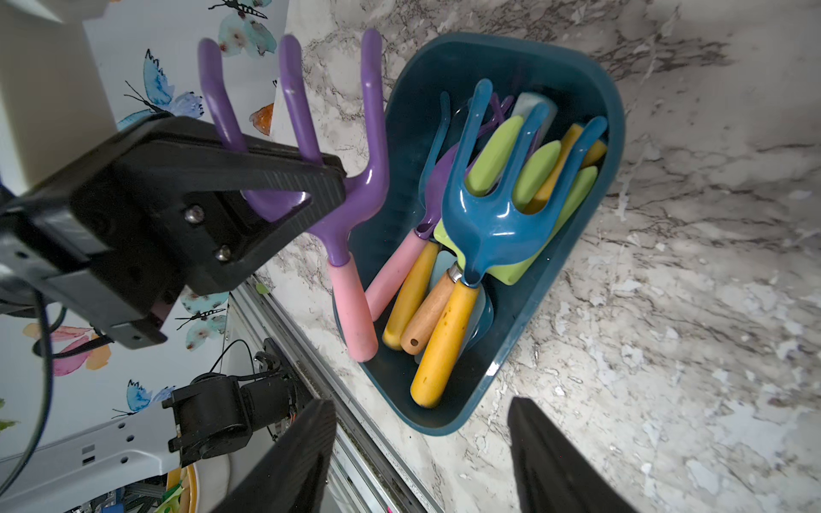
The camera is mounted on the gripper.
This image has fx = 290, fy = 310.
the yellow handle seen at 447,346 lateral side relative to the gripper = right
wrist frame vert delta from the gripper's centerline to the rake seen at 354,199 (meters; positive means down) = -0.05
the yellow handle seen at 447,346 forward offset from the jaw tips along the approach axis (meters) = 0.09
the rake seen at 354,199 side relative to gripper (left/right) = left
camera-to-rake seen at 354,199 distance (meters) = 0.12
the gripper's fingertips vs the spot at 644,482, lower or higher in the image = higher
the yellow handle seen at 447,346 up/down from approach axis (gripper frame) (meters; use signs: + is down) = 0.06
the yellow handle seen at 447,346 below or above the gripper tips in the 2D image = above
